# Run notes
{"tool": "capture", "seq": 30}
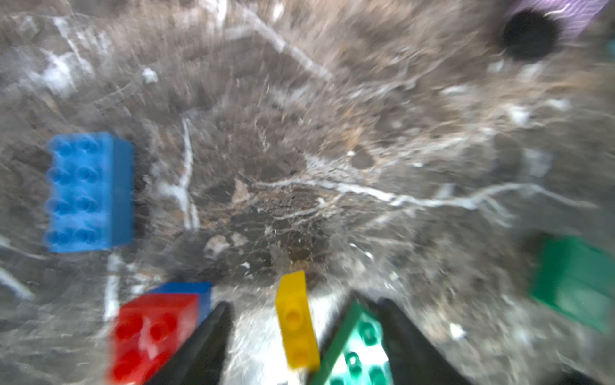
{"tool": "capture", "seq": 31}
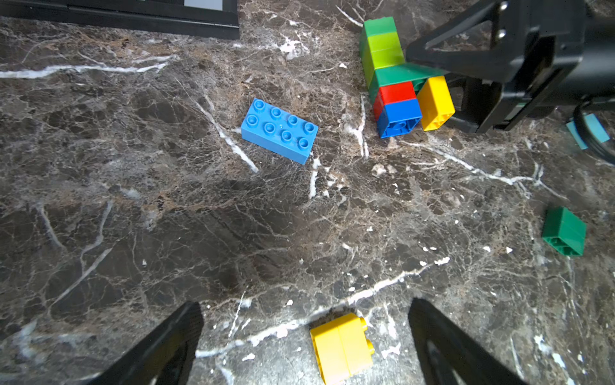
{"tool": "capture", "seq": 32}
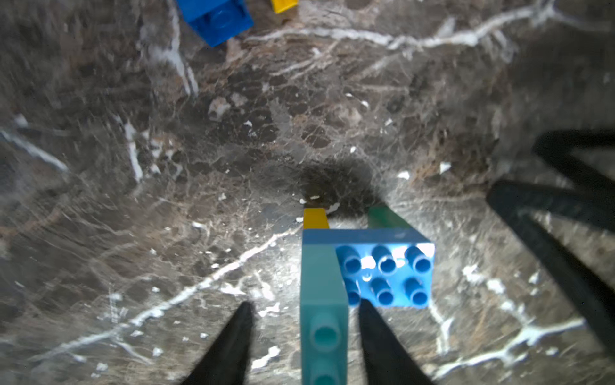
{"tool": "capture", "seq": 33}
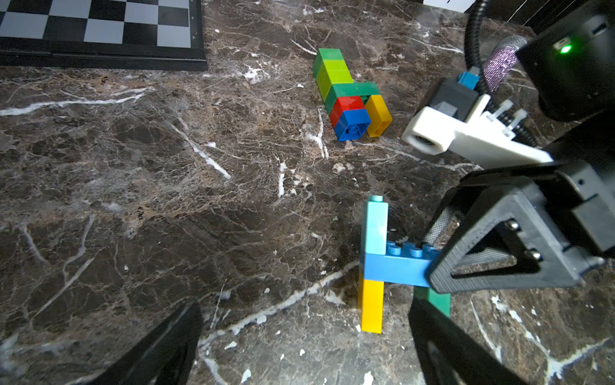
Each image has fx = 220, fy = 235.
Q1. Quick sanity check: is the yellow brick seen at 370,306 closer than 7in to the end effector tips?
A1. Yes.

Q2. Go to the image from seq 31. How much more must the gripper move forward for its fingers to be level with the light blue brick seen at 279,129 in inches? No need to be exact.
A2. About 5in.

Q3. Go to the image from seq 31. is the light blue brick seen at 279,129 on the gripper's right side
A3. No.

